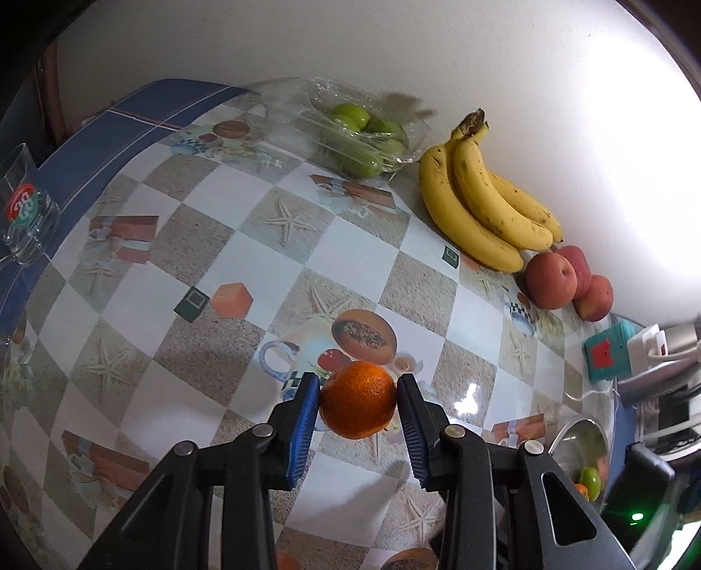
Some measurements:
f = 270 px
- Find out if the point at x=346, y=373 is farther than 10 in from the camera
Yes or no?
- No.
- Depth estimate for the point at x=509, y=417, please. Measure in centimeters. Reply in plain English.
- The point at x=509, y=417 sits 22.1 cm from the camera.
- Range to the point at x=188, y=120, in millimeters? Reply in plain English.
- The point at x=188, y=120 is at a depth of 248 mm.
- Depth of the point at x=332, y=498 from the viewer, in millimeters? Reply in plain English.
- The point at x=332, y=498 has a depth from the camera of 155 mm.
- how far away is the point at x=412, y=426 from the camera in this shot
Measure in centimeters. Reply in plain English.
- The point at x=412, y=426 lies at roughly 8.8 cm from the camera.
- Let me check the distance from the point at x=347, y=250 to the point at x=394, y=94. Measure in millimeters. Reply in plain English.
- The direct distance between the point at x=347, y=250 and the point at x=394, y=94 works out to 258 mm.
